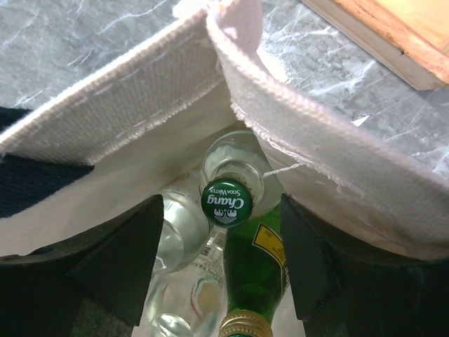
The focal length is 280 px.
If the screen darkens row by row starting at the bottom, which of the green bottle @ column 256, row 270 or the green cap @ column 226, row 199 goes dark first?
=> The green bottle.
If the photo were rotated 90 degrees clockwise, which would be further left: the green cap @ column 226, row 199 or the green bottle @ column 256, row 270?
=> The green bottle.
